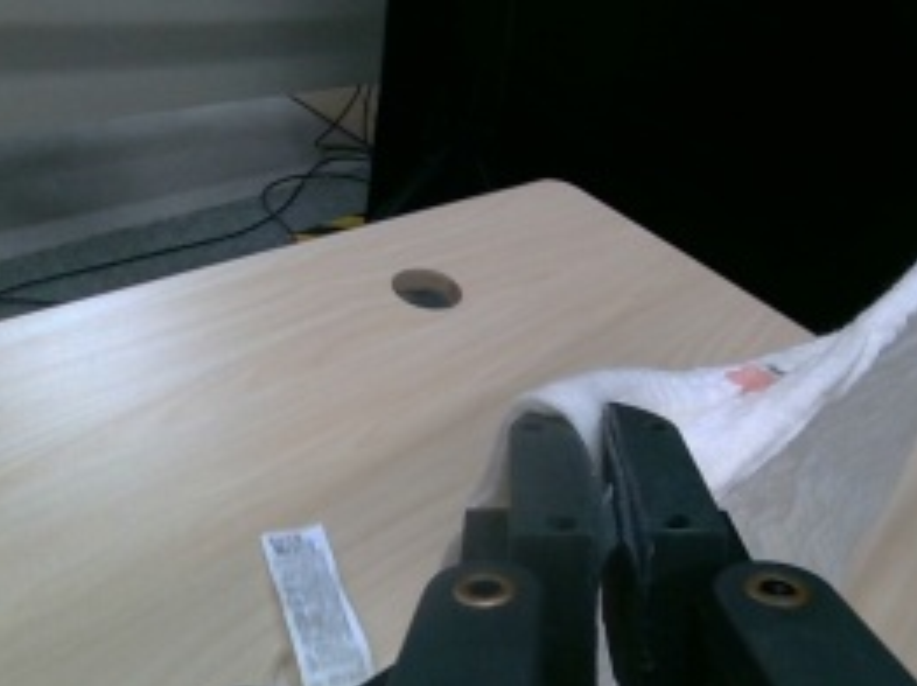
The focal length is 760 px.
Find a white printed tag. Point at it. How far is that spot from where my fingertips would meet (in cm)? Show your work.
Where the fingertips would meet: pixel (579, 470), depth: about 11.4 cm
White printed tag: pixel (327, 635), depth: about 32.2 cm
Ahead = object depth - fingertip depth = 32.2 - 11.4 = 20.8 cm
Right of the fingertips: about -8.9 cm
Down from the fingertips: about 8.3 cm
Distance = sqrt(ahead^2 + right^2 + down^2) = sqrt(20.8^2 + (-8.9)^2 + 8.3^2) = 24.1 cm
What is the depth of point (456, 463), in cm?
41.3
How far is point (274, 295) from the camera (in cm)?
48.0
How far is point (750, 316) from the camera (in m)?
0.61
